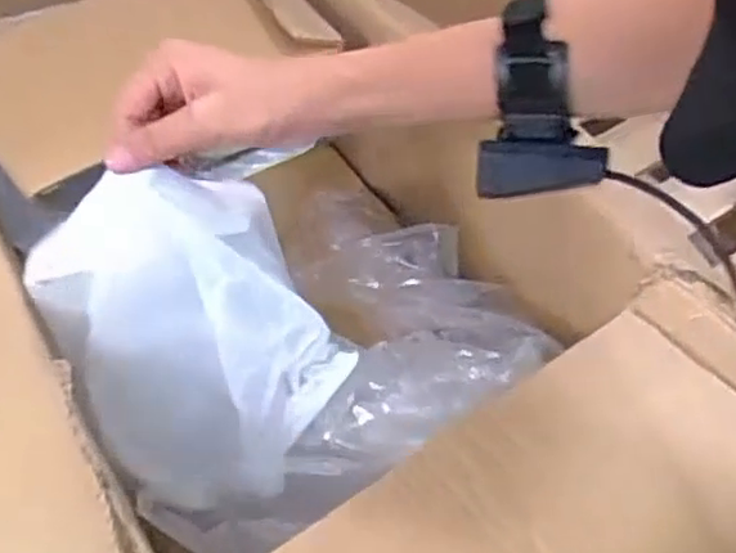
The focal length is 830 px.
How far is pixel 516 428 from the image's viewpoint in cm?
46.1

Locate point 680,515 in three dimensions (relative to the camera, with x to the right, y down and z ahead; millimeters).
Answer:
(163, 125, 432)

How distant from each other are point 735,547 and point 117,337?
0.367 metres

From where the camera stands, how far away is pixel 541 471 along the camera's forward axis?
17.59 inches

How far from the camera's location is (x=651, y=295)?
1.681 ft

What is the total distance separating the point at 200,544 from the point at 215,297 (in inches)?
6.36

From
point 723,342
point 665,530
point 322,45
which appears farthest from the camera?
point 322,45

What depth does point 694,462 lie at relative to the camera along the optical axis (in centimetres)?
45.0

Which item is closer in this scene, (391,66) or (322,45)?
(391,66)

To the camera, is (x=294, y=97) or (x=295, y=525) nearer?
(x=294, y=97)

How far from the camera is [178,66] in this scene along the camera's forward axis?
445 millimetres

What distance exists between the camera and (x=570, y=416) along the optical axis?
1.541 ft

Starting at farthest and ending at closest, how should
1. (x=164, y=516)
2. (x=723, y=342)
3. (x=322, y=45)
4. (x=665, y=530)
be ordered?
(x=322, y=45)
(x=164, y=516)
(x=723, y=342)
(x=665, y=530)

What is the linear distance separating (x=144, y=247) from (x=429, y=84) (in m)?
0.188

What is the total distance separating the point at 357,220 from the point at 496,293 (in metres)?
0.176

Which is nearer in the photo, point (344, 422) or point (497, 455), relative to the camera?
point (497, 455)

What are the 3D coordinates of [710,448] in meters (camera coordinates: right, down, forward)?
(0.188, 0.094, 0.456)

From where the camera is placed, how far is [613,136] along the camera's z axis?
438 mm

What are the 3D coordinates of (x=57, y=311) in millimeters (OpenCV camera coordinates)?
(-193, 22, 511)

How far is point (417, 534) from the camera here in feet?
1.379

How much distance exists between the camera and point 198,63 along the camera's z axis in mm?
448

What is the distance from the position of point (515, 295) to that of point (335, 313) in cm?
15.1

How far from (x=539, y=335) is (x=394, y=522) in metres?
0.232
